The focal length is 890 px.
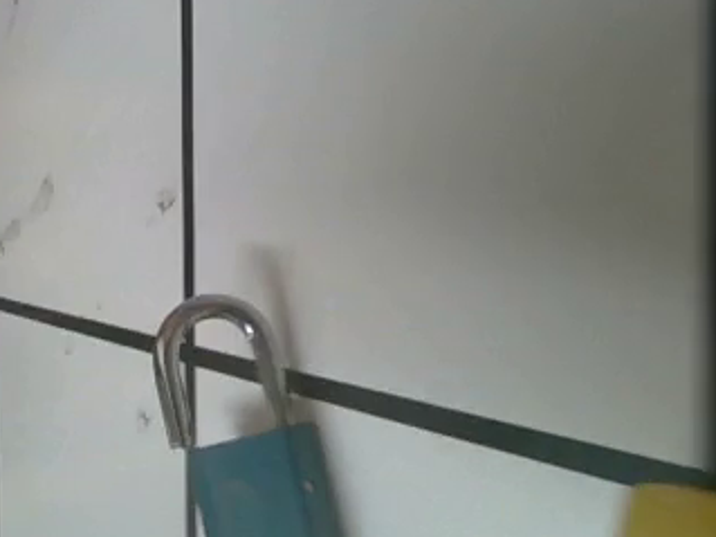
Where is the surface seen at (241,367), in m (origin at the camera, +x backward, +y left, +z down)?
(-0.161, 0.021, 0.018)

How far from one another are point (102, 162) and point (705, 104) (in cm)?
13.2

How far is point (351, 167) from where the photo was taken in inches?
5.43

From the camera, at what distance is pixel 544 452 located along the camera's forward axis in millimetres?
118

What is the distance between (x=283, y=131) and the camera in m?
0.148

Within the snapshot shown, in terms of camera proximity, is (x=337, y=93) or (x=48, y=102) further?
(x=48, y=102)

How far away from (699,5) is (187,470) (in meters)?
0.124

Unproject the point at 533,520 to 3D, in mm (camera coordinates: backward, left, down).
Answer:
(-120, -22, 32)

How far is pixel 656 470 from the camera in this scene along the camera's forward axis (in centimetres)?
10.9

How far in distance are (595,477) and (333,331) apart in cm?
4.7

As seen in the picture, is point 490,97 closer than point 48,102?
Yes

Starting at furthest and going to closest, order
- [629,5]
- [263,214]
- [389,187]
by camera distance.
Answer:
[263,214]
[389,187]
[629,5]

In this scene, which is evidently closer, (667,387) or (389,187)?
(667,387)

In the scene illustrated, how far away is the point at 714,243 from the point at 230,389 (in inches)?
3.58

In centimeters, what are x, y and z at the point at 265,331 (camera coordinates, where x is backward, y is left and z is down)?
(-15.1, 1.6, 1.1)

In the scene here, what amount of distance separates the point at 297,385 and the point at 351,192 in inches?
1.38

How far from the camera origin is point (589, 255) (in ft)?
0.365

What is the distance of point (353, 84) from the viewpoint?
136 mm

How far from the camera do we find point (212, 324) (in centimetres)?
16.6

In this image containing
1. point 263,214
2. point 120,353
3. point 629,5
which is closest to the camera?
point 629,5

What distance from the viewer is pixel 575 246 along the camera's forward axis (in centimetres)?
11.3

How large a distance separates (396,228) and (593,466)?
42 millimetres

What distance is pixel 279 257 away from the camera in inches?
5.95
